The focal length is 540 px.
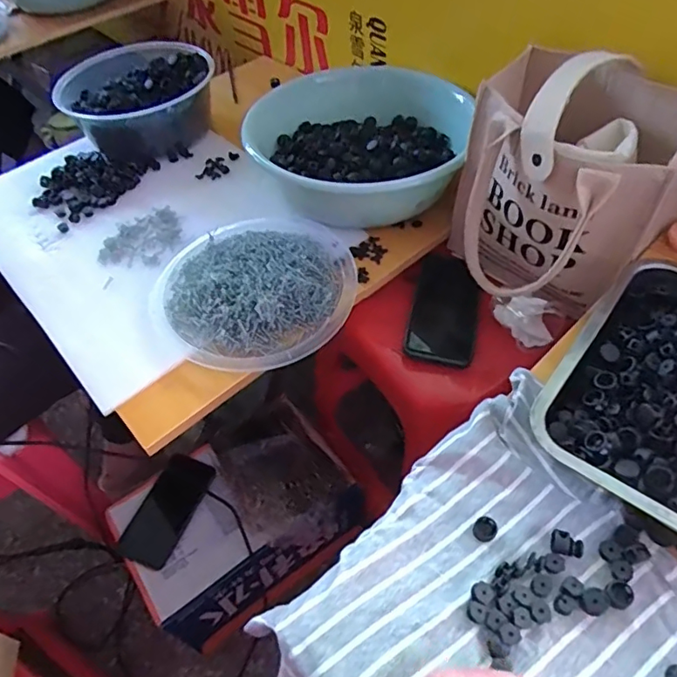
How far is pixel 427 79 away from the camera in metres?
0.725

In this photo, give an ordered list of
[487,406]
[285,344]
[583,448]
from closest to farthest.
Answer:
1. [583,448]
2. [487,406]
3. [285,344]

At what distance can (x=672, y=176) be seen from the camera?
457 millimetres

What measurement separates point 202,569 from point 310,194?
0.529m

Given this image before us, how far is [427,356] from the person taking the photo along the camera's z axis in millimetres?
615

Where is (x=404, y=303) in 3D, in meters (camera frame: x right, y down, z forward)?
(0.081, -0.043, 0.662)

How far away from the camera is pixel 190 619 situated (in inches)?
29.02

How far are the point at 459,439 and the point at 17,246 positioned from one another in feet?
2.027

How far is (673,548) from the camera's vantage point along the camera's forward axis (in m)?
0.389

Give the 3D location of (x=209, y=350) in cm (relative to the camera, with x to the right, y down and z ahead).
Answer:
(-14.0, 1.3, 58.5)

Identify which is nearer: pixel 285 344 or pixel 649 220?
pixel 649 220

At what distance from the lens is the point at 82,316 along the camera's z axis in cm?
64.9

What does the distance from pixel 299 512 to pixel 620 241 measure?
537 mm

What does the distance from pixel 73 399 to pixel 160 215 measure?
55.6 cm

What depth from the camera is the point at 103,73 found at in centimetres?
84.4

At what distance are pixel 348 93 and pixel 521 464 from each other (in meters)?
0.570

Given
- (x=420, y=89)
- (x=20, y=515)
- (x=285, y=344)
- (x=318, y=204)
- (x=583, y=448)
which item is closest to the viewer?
(x=583, y=448)

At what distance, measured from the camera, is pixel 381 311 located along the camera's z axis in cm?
65.0

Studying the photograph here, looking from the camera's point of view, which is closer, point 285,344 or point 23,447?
point 285,344

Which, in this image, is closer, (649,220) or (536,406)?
(536,406)

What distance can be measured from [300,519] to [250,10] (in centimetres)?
90.3

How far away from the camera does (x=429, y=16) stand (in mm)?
785

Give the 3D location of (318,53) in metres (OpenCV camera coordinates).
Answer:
(-0.033, -0.482, 0.910)
